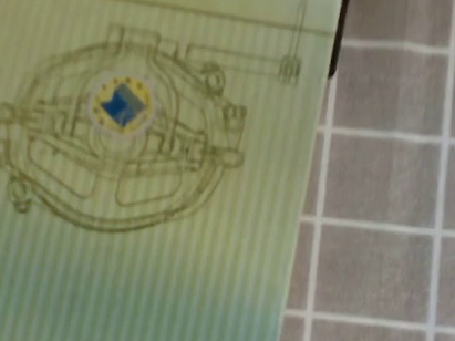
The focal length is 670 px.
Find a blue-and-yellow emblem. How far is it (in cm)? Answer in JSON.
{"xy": [122, 104], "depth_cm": 18.0}
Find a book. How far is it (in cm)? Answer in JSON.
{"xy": [107, 133], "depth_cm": 17.9}
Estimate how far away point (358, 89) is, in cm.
29.2
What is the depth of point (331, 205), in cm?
28.5
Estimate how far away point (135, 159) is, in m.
0.178
